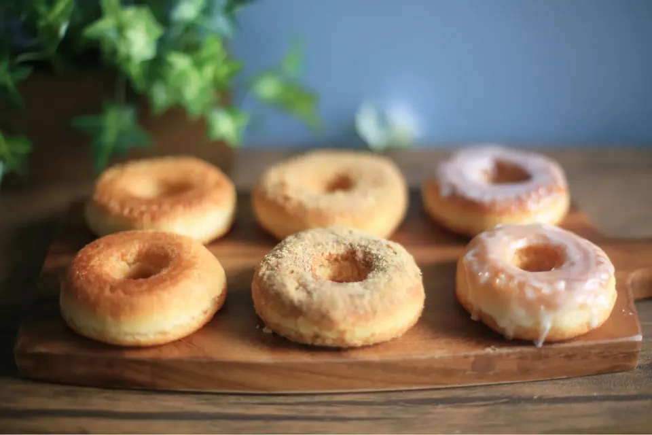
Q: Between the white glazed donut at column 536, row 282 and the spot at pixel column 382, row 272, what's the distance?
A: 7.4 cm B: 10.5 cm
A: A
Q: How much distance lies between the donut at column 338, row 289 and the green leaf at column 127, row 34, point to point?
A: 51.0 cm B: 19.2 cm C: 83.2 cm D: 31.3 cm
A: B
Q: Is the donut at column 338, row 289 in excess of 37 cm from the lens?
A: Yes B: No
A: A
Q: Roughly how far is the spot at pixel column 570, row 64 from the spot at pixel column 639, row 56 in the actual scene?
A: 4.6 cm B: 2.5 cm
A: A
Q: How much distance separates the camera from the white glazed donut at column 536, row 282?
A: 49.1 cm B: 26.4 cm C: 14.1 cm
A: A
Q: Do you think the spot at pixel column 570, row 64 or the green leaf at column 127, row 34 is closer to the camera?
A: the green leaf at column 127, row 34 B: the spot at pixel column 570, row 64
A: A
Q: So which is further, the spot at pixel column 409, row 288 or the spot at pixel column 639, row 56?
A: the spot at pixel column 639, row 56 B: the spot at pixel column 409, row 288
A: A
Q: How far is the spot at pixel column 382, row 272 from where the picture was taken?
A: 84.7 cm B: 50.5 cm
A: B
